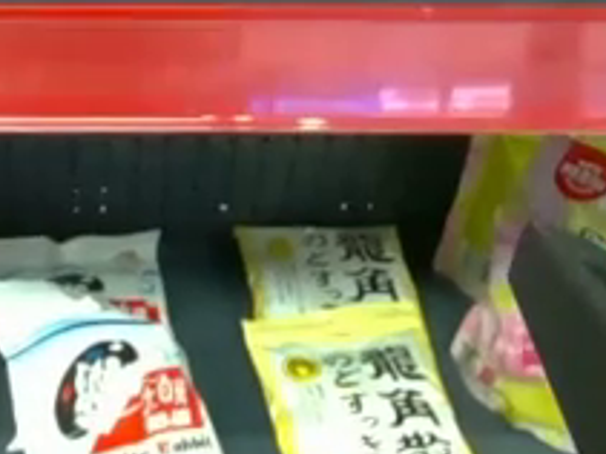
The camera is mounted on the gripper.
**Question:** Where in the image can you see any packets?
**Answer:** (87, 403)

**Question:** Estimate how far from the lens the spot at pixel (216, 363) is. (Unit: mm)
**Answer:** Around 669 mm.

**Question:** i need the depth for the spot at pixel (12, 320)
(Unit: mm)
**Answer:** Around 583 mm.

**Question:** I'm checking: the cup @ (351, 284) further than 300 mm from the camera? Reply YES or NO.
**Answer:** Not in this picture.

